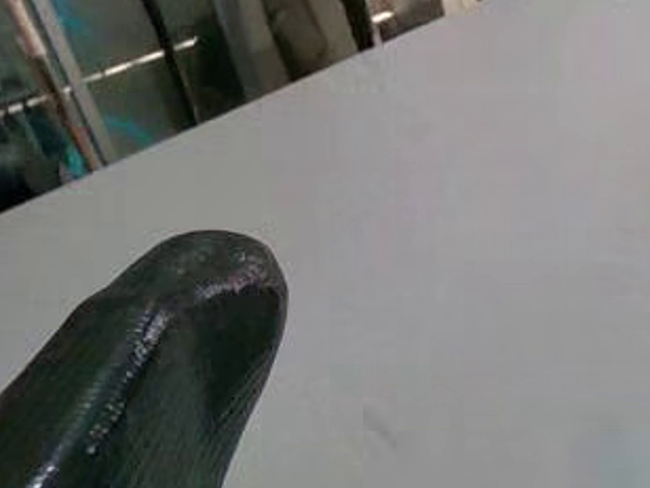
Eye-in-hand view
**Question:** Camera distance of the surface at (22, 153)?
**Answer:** 0.767 m

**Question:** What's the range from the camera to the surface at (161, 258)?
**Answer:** 0.090 m

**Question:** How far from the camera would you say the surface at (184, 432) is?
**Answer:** 0.080 m

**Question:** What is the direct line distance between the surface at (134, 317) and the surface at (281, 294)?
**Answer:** 0.027 m

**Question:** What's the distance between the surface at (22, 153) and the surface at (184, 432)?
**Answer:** 0.733 m

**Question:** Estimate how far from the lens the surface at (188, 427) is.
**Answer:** 0.082 m

